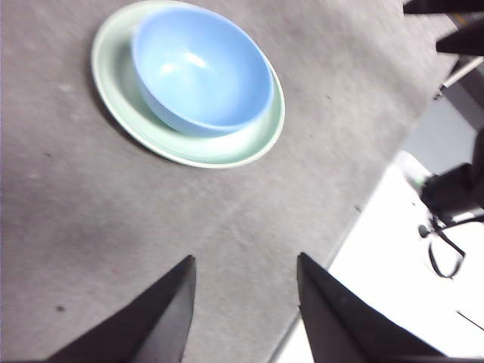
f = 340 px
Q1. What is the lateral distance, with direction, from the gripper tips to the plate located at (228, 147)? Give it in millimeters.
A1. Left by 22 millimeters

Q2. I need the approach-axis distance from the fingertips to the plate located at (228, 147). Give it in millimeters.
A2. 254 millimeters

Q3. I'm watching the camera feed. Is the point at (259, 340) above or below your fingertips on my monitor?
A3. Below

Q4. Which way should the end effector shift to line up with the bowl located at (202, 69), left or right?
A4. Left

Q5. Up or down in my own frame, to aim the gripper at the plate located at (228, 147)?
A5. Down

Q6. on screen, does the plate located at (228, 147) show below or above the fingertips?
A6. Above

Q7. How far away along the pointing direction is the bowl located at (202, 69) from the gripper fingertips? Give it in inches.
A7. 12.0 inches

